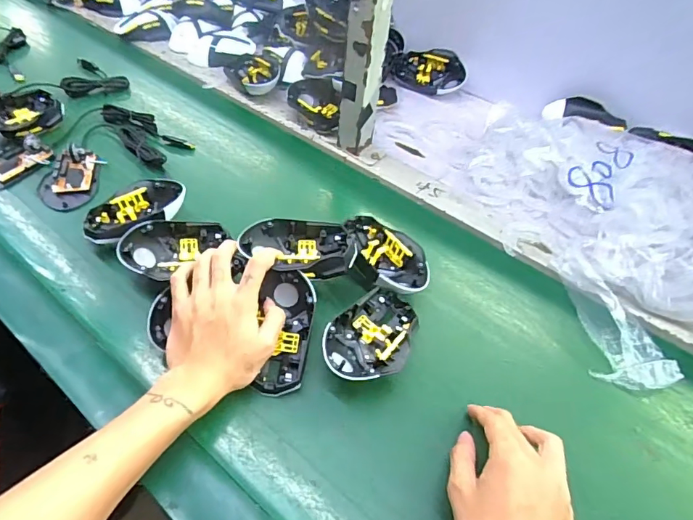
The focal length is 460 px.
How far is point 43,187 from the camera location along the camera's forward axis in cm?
57.2

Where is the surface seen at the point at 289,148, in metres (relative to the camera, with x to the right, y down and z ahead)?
(-0.084, -0.164, 0.677)

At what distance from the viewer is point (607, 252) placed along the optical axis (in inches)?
21.49

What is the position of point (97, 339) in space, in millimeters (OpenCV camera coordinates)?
(-253, 81, 453)

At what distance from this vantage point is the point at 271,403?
17.03 inches

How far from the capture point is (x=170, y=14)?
2.771 feet

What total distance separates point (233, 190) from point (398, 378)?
34.1cm

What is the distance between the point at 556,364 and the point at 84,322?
0.49 meters

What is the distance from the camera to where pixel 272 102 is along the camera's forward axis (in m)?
0.73

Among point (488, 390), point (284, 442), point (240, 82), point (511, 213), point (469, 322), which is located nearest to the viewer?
point (284, 442)

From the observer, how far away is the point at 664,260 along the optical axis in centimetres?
51.1

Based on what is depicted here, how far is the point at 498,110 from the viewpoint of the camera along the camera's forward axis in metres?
0.73

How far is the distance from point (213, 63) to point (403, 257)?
51.0 centimetres

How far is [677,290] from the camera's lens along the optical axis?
1.660ft

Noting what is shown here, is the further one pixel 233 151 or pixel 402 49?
pixel 402 49

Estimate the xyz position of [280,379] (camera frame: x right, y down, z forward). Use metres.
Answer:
(-0.063, 0.113, 0.436)

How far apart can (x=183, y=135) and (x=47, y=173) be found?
187 mm

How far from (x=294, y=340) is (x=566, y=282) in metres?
0.32

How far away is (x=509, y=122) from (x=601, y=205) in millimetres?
164

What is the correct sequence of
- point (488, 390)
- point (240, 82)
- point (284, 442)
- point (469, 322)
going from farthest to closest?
1. point (240, 82)
2. point (469, 322)
3. point (488, 390)
4. point (284, 442)

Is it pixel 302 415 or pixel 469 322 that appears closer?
pixel 302 415

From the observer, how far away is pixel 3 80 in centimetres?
71.3
